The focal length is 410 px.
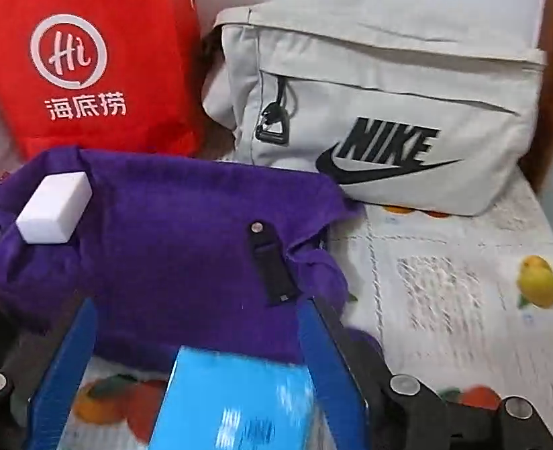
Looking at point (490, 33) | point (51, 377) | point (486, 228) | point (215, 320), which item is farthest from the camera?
point (486, 228)

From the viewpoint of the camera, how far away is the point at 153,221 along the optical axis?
0.396 meters

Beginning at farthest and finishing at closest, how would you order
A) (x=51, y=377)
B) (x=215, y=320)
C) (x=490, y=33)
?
(x=490, y=33) > (x=215, y=320) > (x=51, y=377)

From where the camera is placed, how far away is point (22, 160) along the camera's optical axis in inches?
18.05

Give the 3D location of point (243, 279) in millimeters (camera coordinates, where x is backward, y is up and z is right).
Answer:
(-352, -46, -28)

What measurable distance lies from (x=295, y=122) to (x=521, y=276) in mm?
271

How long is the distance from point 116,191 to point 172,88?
12.8 cm

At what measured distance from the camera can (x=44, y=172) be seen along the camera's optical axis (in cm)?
41.7

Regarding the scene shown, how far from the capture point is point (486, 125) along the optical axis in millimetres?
356

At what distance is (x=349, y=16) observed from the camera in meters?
0.343

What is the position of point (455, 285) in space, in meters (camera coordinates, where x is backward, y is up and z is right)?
(-0.352, -0.056, 0.166)

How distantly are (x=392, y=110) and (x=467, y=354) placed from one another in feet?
0.717

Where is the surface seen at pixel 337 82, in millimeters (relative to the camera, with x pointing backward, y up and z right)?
(-348, 123, 57)

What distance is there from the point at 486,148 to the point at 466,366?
202 mm

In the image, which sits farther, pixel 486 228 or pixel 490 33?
pixel 486 228

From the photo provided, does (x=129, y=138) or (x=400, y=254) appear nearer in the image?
(x=400, y=254)

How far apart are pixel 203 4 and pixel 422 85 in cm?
27.1

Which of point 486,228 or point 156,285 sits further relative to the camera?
point 486,228

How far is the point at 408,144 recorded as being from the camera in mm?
365

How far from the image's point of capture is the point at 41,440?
64 millimetres

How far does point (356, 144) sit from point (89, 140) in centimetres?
28.9

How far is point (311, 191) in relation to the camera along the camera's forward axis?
1.292 ft

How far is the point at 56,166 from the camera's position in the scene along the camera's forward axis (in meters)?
0.421
